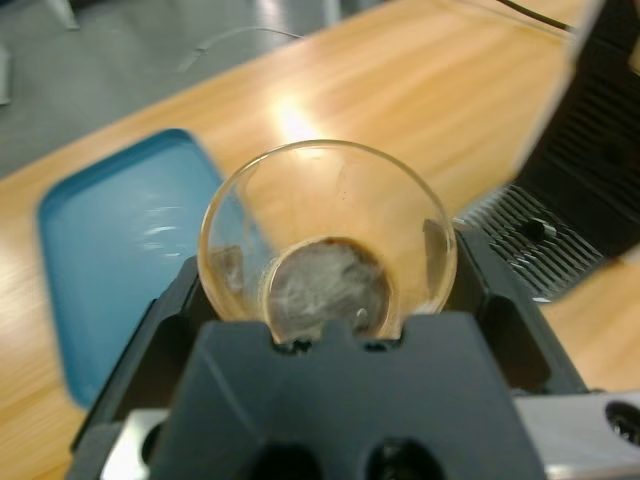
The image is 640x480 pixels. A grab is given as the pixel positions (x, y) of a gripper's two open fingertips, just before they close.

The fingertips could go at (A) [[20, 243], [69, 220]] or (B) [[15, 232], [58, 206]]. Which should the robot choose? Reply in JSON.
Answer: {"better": "A", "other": "off_balance"}

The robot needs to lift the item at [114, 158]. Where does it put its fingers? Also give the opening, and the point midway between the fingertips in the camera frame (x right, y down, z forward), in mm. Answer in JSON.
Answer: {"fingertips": [[27, 260], [66, 230]], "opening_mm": 41, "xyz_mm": [-255, -13, 266]}

